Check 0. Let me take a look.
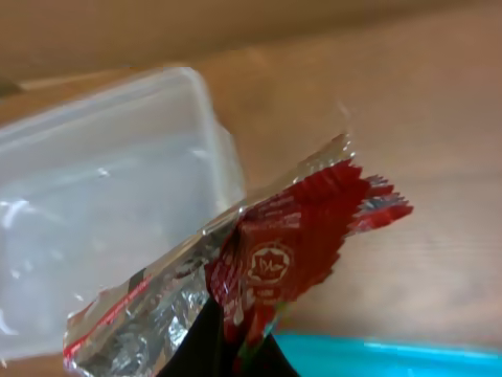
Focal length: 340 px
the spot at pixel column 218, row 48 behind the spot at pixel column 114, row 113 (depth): 0.10 meters
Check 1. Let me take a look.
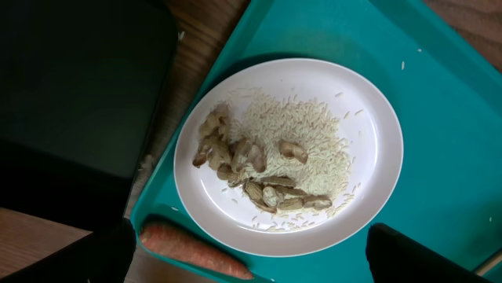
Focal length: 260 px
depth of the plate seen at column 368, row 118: 0.21 meters
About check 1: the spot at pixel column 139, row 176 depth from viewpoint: 0.23 meters
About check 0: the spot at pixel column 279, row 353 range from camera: 0.06 meters
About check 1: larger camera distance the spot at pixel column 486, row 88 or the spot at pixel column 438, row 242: the spot at pixel column 438, row 242
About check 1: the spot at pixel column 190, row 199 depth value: 0.22 meters
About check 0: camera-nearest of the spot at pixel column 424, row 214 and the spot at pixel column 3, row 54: the spot at pixel column 424, row 214
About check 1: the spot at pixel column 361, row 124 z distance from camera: 0.21 meters
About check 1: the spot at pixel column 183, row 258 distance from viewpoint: 0.24 meters
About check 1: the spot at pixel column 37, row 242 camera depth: 0.26 meters
